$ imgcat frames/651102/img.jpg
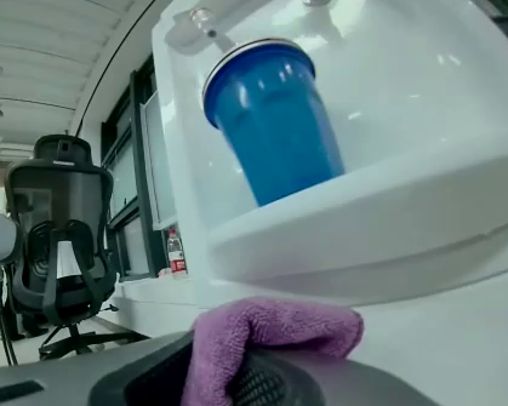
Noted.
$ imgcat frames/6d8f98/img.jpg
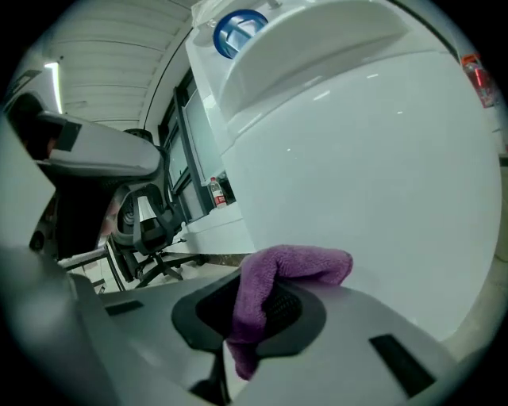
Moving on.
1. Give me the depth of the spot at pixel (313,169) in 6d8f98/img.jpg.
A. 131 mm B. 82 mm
B
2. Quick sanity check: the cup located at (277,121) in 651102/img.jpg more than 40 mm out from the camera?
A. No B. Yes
B
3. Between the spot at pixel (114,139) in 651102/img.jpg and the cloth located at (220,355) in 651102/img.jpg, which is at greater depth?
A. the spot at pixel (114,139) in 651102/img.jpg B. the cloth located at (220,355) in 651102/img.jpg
A
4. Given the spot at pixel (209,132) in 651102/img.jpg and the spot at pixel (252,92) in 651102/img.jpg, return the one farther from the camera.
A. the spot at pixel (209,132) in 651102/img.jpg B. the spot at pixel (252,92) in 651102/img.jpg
A
